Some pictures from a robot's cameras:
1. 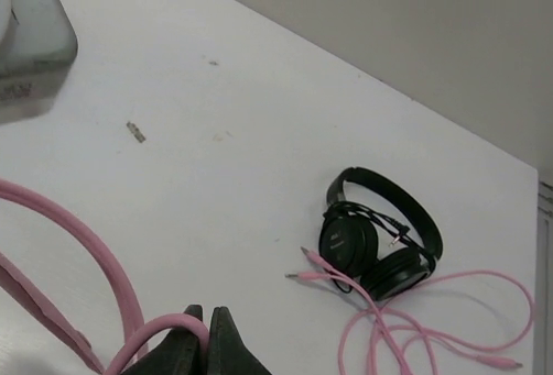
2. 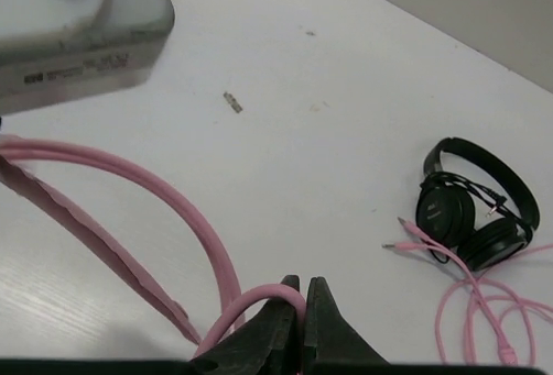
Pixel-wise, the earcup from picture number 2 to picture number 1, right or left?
left

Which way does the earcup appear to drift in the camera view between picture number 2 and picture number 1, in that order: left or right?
left

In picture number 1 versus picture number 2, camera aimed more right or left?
right

